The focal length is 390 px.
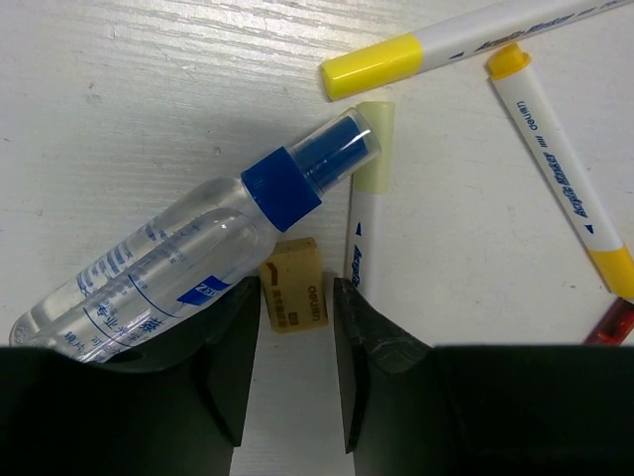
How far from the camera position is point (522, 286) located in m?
0.17

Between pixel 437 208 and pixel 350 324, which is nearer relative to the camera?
pixel 350 324

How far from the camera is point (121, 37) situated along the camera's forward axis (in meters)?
0.12

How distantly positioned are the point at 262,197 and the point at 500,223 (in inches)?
3.92

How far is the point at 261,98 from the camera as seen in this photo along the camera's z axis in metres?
0.13

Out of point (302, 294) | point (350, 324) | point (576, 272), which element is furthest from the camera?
point (576, 272)

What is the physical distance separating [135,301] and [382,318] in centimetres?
7.3

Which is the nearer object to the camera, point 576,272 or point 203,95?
point 203,95

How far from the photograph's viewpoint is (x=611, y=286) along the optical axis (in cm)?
17.0

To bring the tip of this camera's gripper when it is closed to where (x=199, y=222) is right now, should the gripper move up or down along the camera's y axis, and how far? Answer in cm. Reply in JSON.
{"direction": "up", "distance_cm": 2.2}

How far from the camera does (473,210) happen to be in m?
0.15

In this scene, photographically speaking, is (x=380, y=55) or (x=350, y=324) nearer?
(x=350, y=324)

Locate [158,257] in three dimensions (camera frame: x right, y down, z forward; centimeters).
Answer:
(-4.5, 0.5, 11.4)

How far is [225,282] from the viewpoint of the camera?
121mm

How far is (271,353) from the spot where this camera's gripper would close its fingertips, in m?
0.03

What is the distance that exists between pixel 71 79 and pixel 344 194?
0.10 metres

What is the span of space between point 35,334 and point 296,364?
0.10 m

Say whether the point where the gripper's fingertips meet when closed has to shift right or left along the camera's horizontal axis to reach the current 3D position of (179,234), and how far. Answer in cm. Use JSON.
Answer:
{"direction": "left", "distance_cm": 3.3}

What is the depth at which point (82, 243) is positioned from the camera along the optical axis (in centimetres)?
13.7

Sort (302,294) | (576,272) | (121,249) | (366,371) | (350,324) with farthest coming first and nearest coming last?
(576,272) > (302,294) > (121,249) > (350,324) > (366,371)

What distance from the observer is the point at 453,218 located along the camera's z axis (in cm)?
15.2

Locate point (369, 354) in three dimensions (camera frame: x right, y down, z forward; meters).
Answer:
(0.012, 0.022, 0.075)

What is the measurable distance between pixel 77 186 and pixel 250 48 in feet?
0.24

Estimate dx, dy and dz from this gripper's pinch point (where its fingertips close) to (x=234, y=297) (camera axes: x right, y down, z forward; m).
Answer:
(-0.017, 0.000, -0.032)

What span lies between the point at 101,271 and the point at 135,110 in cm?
5.2

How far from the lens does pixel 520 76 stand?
12.8 centimetres

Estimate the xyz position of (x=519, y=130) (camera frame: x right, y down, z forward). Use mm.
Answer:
(78, -41, 143)
